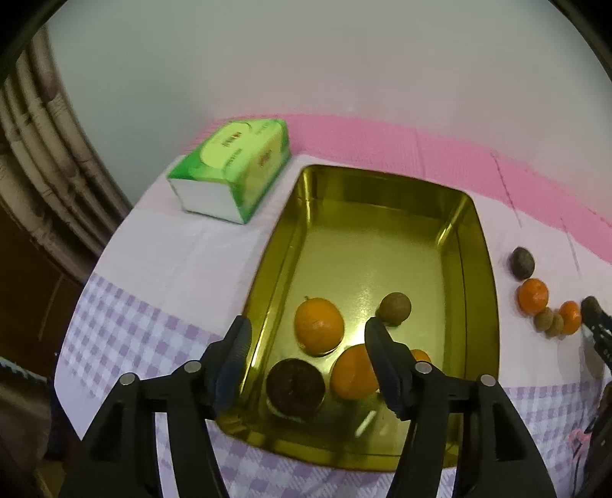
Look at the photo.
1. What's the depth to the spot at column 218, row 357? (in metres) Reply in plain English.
The spot at column 218, row 357 sits 0.080m from the camera.
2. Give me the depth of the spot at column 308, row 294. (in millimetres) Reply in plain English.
The depth of the spot at column 308, row 294 is 197mm.
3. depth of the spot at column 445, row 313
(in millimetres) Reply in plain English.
Relative to the camera, the spot at column 445, row 313 sits at a depth of 178mm.
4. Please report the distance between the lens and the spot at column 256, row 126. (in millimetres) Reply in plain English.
The spot at column 256, row 126 sits 248mm from the camera.
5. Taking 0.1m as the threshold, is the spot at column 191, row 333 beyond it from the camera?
yep
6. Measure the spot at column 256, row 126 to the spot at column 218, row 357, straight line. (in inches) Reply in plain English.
Going straight from the spot at column 256, row 126 to the spot at column 218, row 357 covers 10.3in.
